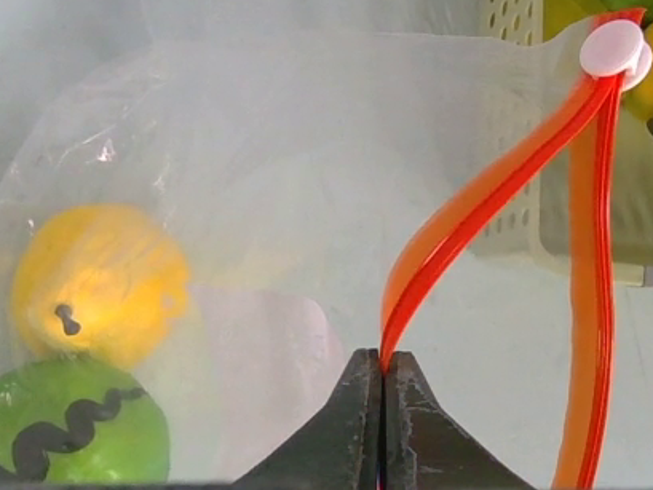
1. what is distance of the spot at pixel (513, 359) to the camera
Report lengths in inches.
15.5 inches
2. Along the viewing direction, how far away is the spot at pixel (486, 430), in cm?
38.5 centimeters
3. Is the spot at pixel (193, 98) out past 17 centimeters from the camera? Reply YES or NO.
YES
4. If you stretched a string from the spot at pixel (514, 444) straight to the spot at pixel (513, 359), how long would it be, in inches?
2.0 inches
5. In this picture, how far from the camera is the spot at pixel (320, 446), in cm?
9.2 centimeters
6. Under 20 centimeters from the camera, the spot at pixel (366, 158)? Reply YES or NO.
NO
